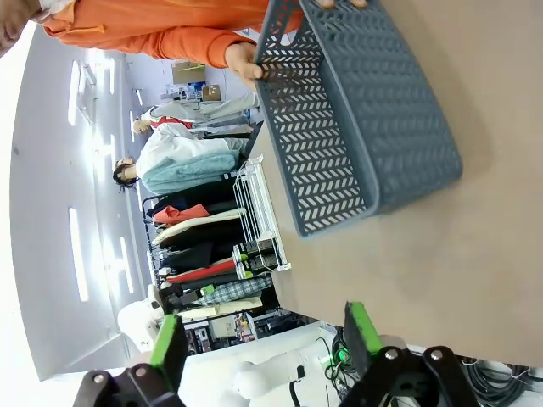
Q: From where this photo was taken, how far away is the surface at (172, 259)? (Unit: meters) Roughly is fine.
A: Roughly 2.03 m.
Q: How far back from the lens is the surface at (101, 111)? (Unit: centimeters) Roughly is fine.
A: Roughly 412 cm.
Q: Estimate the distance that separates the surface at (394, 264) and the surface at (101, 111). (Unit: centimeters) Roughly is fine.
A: Roughly 492 cm.
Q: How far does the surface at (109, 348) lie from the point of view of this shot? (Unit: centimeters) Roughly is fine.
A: Roughly 321 cm.
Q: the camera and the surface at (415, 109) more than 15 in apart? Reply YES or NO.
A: NO.
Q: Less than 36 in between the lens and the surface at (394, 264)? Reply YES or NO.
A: YES.
